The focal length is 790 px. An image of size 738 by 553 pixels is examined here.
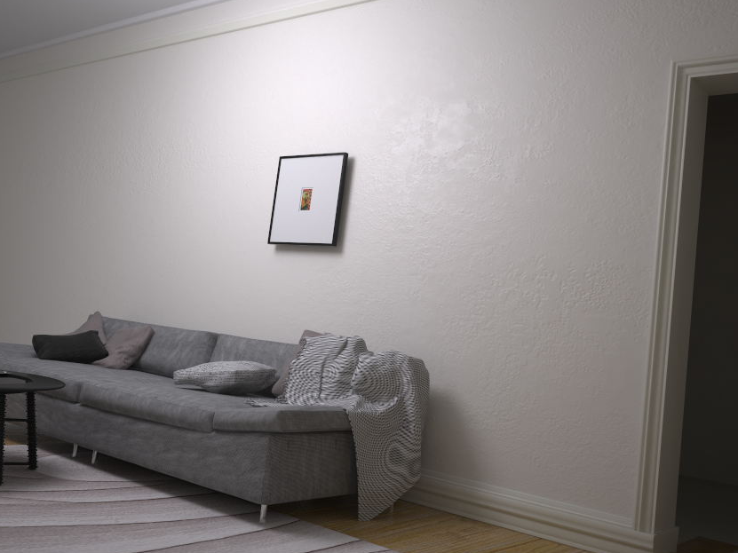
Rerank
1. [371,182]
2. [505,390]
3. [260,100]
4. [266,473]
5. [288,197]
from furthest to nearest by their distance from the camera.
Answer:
[260,100] > [288,197] > [371,182] > [505,390] > [266,473]

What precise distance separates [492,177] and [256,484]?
1.96m

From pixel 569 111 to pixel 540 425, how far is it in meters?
1.56

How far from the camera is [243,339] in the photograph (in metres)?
4.77

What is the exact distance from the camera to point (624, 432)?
350cm

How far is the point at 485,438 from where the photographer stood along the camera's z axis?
395 cm

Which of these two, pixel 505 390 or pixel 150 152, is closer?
pixel 505 390

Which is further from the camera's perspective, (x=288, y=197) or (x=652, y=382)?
(x=288, y=197)

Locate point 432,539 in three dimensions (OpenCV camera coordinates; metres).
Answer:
(0.28, 1.14, 3.45)

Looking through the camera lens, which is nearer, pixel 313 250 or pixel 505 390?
pixel 505 390

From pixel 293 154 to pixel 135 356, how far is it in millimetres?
1647

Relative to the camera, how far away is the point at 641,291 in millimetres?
3529

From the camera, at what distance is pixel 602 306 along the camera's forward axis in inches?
143

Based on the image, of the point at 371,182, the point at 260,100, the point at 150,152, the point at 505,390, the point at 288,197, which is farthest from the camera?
the point at 150,152

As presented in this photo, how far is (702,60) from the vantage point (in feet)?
11.3

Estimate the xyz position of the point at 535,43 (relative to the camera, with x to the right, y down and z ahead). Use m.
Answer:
(0.87, -1.22, 4.07)

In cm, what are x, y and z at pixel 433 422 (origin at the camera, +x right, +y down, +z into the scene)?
(34, 77, 416)

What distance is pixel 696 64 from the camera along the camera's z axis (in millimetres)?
3474

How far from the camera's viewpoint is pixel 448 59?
174 inches

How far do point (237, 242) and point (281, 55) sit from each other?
1310 mm

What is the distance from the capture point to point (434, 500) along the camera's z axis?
13.4ft

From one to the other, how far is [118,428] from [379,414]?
130cm

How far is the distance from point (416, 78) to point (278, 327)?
5.78 ft
